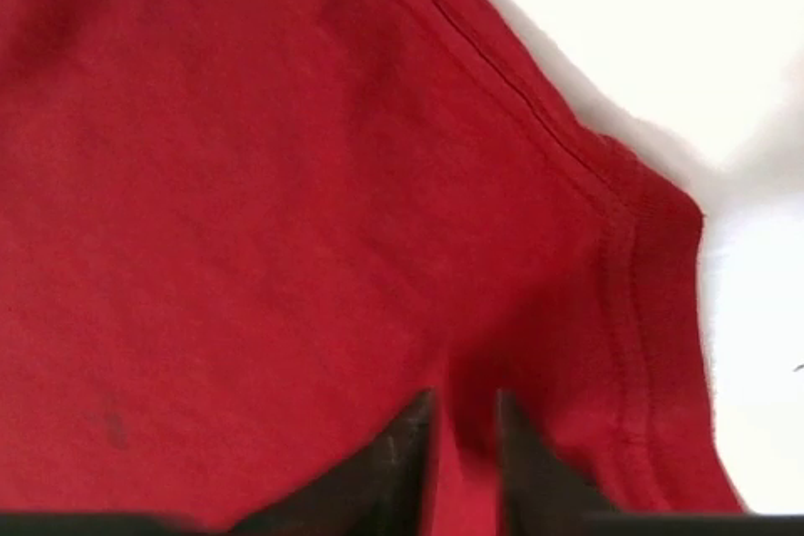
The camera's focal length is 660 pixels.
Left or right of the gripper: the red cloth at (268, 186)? left
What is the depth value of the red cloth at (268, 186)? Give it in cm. 20.8
